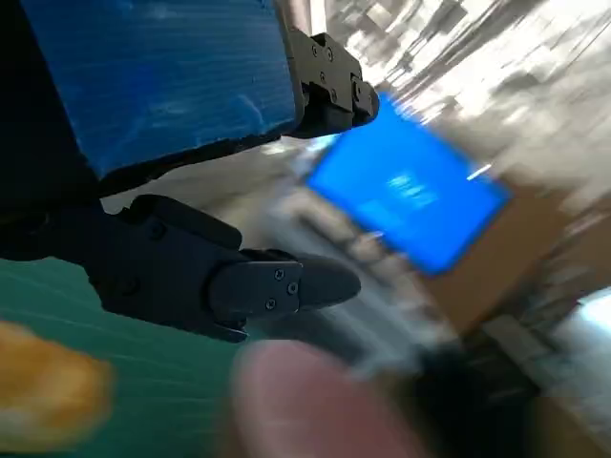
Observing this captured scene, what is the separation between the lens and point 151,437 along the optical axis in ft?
0.906

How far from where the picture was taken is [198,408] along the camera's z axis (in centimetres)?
33.5

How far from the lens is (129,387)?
29.9 centimetres

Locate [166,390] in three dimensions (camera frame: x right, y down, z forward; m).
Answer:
(-0.120, 0.139, 0.325)

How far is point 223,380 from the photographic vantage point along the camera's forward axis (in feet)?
1.297

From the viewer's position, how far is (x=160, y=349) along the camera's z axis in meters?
0.363

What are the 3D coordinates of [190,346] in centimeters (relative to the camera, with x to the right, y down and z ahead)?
(-12.2, 12.4, 40.1)

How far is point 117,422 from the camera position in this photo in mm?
266

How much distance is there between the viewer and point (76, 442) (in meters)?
0.235

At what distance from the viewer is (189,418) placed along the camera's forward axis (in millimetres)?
319

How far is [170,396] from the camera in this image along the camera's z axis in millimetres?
323
